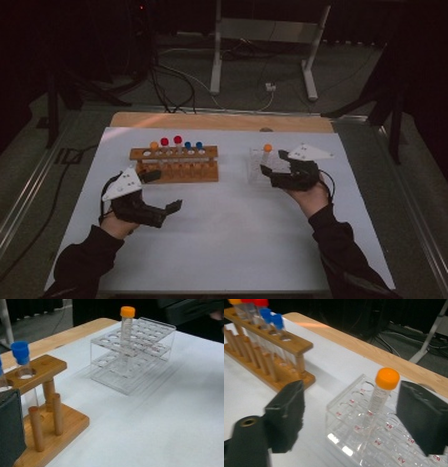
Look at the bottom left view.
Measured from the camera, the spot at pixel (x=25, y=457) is 0.240m away.
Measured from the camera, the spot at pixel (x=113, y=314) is 1.547m away.
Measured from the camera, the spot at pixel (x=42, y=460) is 0.242m away.
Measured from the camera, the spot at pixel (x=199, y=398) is 0.368m away.
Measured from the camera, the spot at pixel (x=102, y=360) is 0.394m away.
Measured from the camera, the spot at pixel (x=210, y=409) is 0.344m away.
